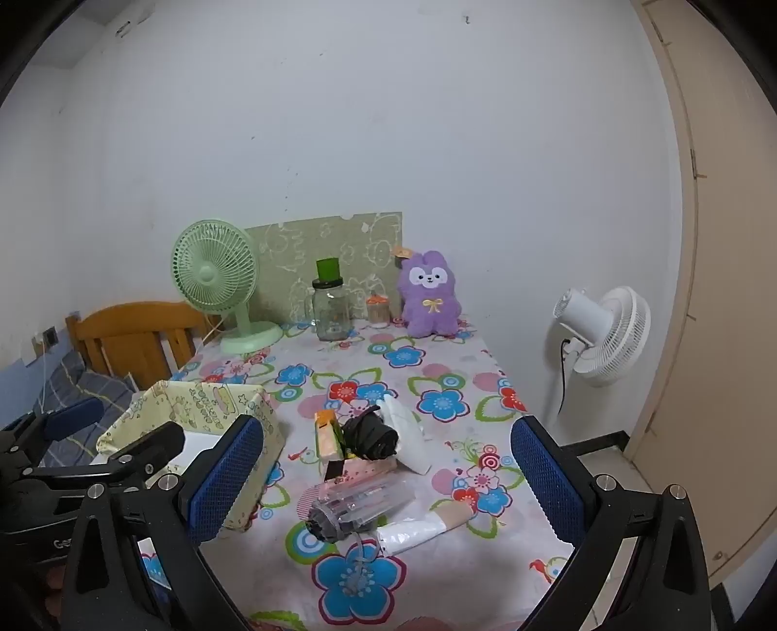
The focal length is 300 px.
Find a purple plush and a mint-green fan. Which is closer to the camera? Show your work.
Purple plush: at (427, 281), depth ≈ 69.1 cm
Mint-green fan: at (214, 266), depth ≈ 54.1 cm
Depths: 54.1 < 69.1
Closer to the camera: mint-green fan
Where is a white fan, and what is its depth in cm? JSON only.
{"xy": [611, 331], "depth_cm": 60.6}
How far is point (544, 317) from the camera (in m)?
0.83
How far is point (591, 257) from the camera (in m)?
0.75
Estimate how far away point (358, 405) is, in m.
0.46
